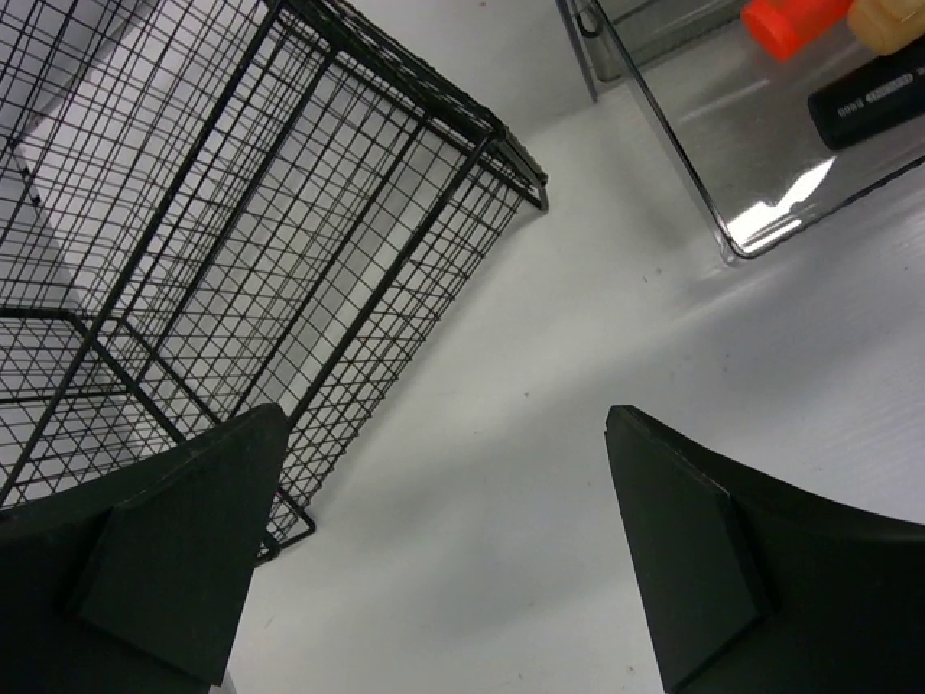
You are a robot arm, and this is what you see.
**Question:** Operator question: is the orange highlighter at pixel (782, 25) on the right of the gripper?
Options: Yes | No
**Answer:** Yes

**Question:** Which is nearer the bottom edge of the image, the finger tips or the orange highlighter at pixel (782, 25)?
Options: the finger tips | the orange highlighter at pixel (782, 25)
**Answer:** the finger tips

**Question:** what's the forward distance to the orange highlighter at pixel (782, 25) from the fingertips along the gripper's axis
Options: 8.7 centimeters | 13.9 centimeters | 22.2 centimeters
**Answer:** 13.9 centimeters

